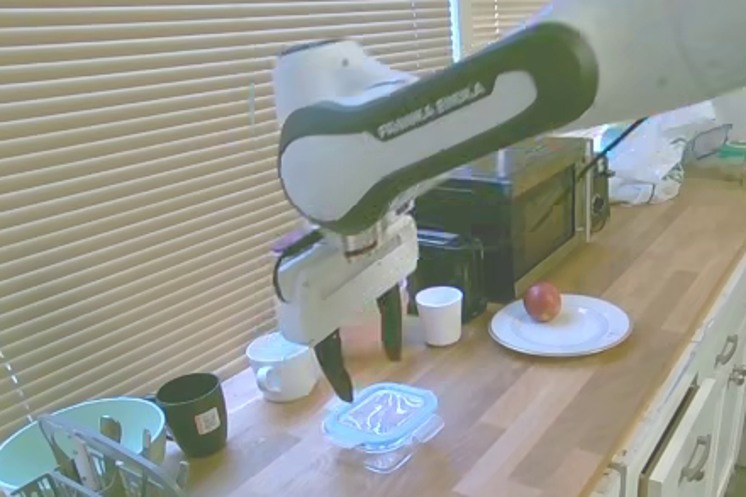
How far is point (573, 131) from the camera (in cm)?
45.3
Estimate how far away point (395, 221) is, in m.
0.703
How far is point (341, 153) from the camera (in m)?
0.483
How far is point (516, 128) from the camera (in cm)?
43.4
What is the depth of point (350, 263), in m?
0.680
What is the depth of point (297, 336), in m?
0.639
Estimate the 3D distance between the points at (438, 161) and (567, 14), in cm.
12.3
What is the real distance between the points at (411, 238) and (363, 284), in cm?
8.9
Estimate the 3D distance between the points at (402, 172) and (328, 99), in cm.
15.7
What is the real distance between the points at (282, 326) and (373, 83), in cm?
23.8
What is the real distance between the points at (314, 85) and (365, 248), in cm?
16.4
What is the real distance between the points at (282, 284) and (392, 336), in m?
0.188
